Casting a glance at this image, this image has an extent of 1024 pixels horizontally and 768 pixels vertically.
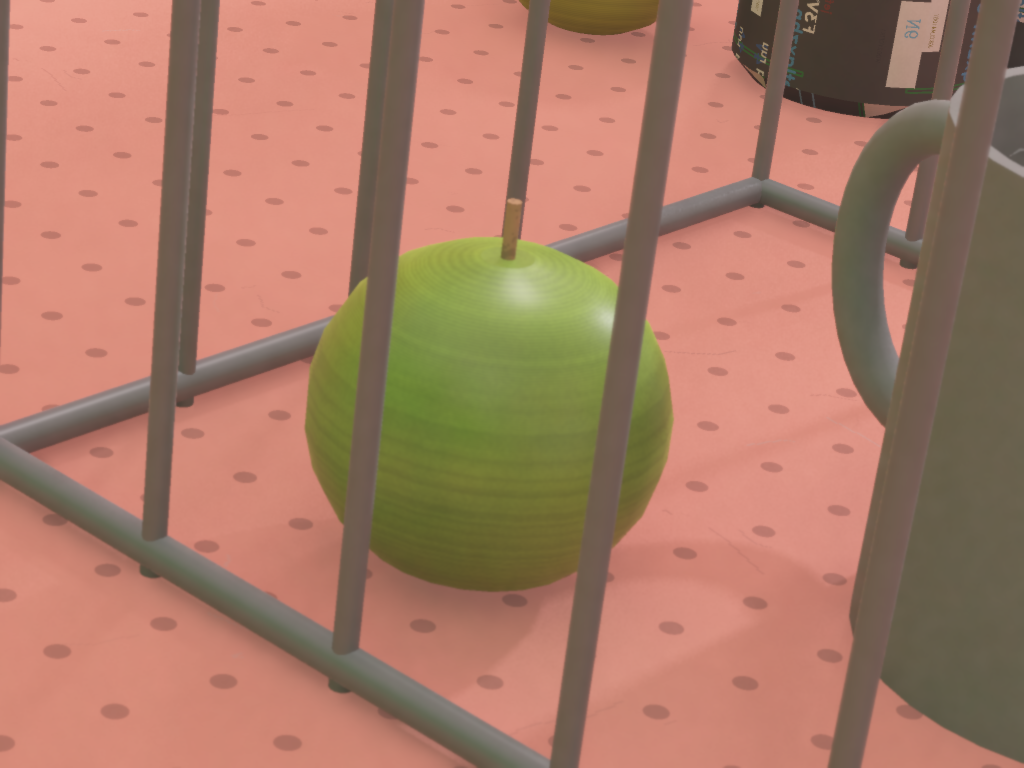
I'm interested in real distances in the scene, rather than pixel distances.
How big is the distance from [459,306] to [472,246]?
0.020m

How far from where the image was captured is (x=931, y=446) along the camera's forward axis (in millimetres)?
400

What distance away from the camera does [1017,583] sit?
0.391m

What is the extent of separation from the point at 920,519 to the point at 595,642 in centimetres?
7.3

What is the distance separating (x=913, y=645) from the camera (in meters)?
0.410

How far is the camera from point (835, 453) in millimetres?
497

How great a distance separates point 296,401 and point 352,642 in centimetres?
10.6

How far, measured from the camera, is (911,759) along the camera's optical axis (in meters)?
0.398

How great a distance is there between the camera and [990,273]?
1.254 feet

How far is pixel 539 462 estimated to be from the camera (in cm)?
39.9

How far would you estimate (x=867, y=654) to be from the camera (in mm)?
323

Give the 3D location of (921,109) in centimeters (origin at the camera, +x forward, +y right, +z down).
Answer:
(44.4, 7.3, -4.9)

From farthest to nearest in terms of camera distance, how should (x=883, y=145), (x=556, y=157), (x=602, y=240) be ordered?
(x=556, y=157) → (x=602, y=240) → (x=883, y=145)

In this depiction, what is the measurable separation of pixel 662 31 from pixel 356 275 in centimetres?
19.9

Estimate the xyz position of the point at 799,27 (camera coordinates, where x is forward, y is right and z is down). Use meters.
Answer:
(0.684, 0.080, -0.099)

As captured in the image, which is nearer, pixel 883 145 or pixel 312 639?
pixel 312 639

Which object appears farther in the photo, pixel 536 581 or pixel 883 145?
pixel 883 145

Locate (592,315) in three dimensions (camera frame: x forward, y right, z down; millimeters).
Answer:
(409, 13, -11)

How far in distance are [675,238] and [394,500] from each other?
20.5 centimetres

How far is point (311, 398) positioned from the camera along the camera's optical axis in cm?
41.8

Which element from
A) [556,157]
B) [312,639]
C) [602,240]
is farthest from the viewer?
[556,157]

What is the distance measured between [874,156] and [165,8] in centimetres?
31.3

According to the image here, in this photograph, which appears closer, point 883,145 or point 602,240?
point 883,145
